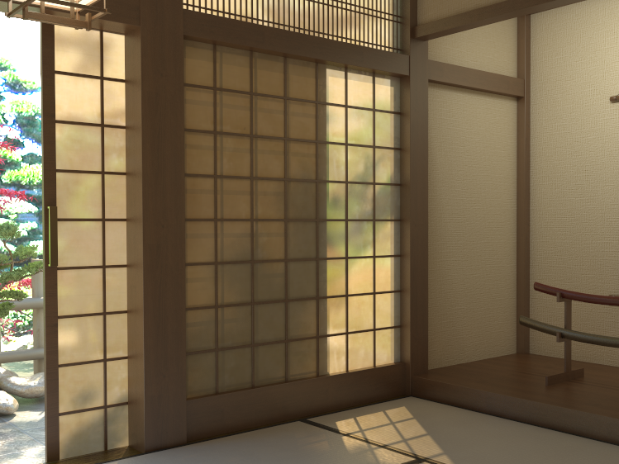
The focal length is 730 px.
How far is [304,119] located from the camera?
15.2 feet

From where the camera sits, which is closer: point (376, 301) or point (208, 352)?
point (208, 352)

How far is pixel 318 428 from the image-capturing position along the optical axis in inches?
168

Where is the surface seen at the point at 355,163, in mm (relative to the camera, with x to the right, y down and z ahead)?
(308, -454, 4903)

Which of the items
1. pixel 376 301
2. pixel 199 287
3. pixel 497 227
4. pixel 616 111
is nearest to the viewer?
pixel 199 287

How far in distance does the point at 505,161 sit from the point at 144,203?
3.26 meters

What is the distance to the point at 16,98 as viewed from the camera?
31.3 feet

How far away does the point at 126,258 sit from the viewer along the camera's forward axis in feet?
13.0

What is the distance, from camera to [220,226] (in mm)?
4215

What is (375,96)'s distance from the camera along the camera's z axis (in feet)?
16.5

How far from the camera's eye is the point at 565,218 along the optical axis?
5783 millimetres

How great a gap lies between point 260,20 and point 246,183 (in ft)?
3.23

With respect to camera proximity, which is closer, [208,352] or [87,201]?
[87,201]

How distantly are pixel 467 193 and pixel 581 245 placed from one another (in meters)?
0.97

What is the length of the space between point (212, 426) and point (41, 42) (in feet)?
7.39

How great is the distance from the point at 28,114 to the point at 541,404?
7752 mm

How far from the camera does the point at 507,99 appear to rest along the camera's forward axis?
5952 millimetres

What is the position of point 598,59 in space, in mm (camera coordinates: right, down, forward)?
(2169, -1298, 5570)

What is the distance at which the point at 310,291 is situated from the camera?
15.3 ft

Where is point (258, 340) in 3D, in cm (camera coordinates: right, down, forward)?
(-31, 65, 439)

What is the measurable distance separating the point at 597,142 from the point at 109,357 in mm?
3892

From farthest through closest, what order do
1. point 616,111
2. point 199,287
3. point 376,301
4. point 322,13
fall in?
point 616,111 > point 376,301 > point 322,13 > point 199,287

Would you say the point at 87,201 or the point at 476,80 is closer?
the point at 87,201
